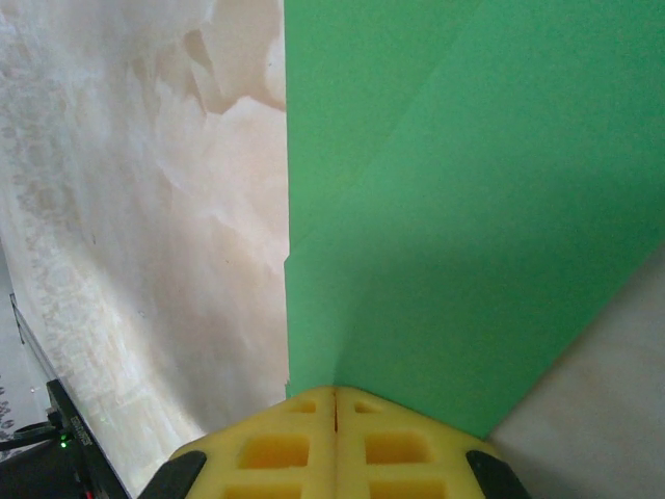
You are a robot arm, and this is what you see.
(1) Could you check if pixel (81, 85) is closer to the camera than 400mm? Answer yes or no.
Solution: yes
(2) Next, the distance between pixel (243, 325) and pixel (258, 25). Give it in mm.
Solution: 77
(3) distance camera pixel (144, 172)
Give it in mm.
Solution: 144
